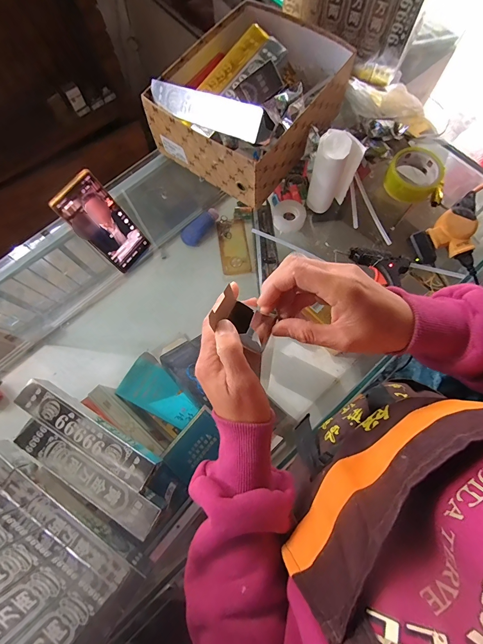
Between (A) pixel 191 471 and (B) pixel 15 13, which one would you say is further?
(B) pixel 15 13

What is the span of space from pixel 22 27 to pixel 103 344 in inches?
44.33

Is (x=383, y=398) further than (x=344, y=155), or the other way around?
(x=344, y=155)

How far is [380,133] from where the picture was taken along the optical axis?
529 mm

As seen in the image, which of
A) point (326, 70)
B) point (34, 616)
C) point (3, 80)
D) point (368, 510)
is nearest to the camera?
point (368, 510)

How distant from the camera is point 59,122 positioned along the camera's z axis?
114.0cm

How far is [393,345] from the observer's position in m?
0.253

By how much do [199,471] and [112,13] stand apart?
1.715 meters

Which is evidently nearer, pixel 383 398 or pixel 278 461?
pixel 383 398

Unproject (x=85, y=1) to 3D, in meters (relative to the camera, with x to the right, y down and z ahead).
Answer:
(-0.468, -0.960, 0.917)

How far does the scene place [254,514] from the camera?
24.5cm

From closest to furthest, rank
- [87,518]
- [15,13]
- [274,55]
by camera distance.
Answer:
[87,518]
[274,55]
[15,13]

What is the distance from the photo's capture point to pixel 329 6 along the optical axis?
552mm

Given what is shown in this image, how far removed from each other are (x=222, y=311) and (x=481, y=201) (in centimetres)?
149.7

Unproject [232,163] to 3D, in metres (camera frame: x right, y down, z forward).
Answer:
(-0.015, -0.250, 0.485)

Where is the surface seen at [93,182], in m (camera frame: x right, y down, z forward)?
(-0.209, -0.197, 0.432)

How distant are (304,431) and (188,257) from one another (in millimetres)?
542

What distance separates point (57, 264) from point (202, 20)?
176.3cm

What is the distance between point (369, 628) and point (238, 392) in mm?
157

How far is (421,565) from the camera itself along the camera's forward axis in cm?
18.3

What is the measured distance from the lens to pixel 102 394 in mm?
614

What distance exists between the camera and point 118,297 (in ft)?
2.524

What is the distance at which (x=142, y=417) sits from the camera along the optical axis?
66.7 cm
